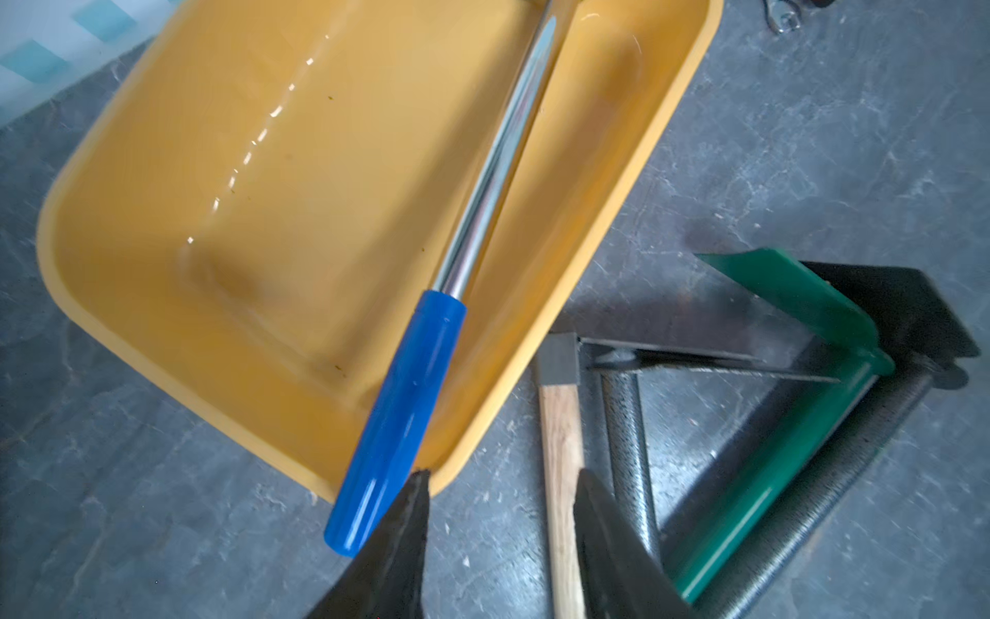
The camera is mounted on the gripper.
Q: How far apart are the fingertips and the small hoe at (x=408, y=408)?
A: About 2.9 inches.
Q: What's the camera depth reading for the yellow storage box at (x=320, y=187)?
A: About 9.8 inches.
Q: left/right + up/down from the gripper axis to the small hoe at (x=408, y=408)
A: Left by 1.6 inches, then down by 0.9 inches.
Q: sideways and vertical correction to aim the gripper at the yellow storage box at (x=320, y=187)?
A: Left by 5.0 inches, then up by 1.8 inches.
